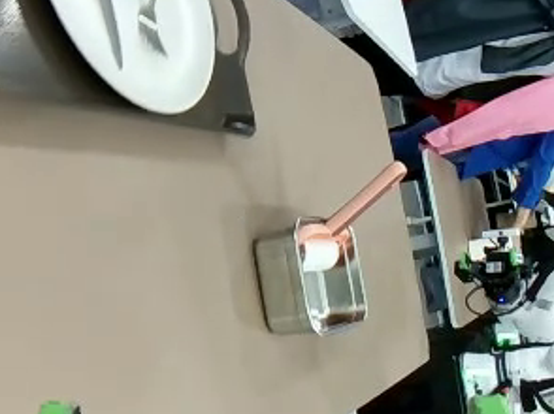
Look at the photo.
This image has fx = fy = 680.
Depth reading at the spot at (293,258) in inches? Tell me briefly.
I'd say 27.0 inches.
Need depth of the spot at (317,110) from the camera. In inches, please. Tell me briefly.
I'd say 38.6 inches.
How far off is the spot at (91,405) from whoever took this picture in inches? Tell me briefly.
About 17.7 inches from the camera.
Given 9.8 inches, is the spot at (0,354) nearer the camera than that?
no
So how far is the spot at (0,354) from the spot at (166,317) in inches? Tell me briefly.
Estimated: 7.2 inches.
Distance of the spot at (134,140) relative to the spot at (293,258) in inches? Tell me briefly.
approx 8.3 inches
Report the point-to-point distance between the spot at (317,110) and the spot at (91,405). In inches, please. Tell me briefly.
Roughly 24.7 inches.
